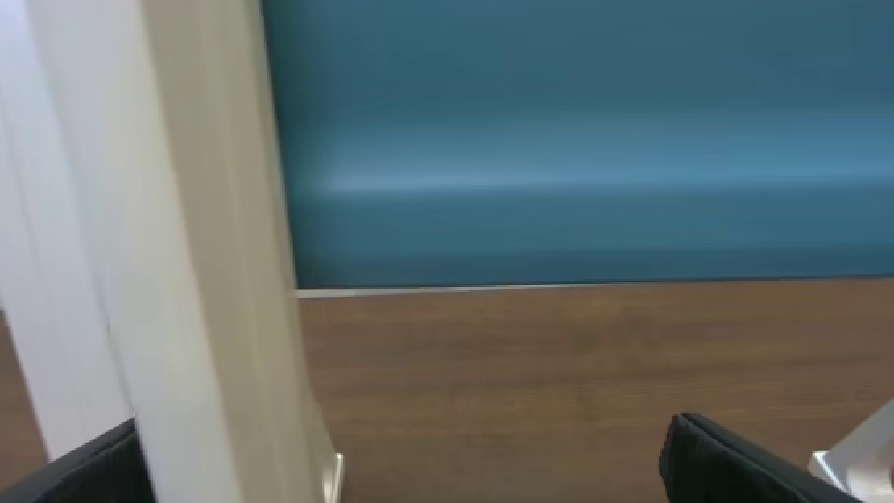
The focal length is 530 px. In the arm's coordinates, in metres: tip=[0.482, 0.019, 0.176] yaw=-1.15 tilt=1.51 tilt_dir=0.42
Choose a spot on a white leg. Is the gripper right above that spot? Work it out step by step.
White leg: pixel (893, 434)
Going straight down, the gripper lands: below the image
Error right in the image ≈ 0.205 m
Error up in the image ≈ 0.092 m
Image right, in the arm's axes = (cos(yaw), sin(yaw)) = (cos(-1.15), sin(-1.15)) = (0.408, -0.913)
Image up, in the arm's axes = (-sin(yaw), cos(yaw)) = (0.913, 0.408)
Move = error right * image right + error up * image up = 0.205 * (0.408, -0.913) + 0.092 * (0.913, 0.408) = (0.168, -0.150) m
Goal = tip + move = (0.482, 0.019) + (0.168, -0.150) = (0.650, -0.131) m
Distance to move = sqrt(0.168^2 + (-0.150)^2) = 0.225 m
Lined up (within 0.02 m)? 0.225 >= 0.02, so no
